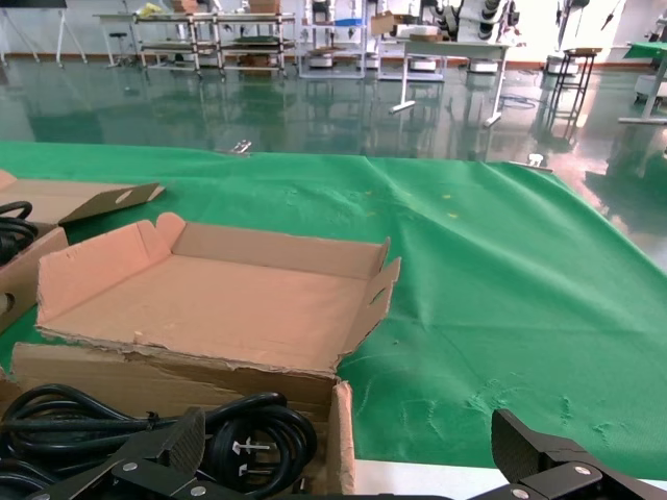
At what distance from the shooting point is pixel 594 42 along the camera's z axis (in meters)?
3.819

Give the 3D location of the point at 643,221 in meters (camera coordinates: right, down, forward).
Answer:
(1.515, -0.151, 1.986)

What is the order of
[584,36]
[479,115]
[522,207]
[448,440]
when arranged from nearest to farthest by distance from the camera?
[448,440] < [522,207] < [479,115] < [584,36]

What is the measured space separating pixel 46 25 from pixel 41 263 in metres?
6.029

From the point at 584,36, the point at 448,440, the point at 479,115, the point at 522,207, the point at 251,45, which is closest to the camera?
the point at 448,440

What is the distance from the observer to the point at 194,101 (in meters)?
3.759

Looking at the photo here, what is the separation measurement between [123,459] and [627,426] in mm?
307

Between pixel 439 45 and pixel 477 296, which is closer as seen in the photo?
pixel 477 296

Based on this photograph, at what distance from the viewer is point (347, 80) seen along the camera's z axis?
430.9 centimetres

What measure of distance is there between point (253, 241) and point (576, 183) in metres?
2.472

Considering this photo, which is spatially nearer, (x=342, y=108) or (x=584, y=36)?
(x=342, y=108)

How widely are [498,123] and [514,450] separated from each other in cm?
352.9

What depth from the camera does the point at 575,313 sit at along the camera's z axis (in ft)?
1.203

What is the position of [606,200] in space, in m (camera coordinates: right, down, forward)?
(1.464, -0.279, 2.190)

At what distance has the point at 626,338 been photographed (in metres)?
0.340

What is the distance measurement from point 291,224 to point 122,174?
0.331m

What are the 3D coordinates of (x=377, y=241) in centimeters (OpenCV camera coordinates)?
(4.9, -1.3, 47.3)

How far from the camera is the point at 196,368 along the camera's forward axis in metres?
0.275

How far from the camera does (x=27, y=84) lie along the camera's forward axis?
421.1 centimetres

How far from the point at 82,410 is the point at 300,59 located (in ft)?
15.559

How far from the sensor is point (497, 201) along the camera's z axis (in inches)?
21.78

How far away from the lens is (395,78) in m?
4.300

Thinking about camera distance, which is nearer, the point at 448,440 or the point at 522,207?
the point at 448,440
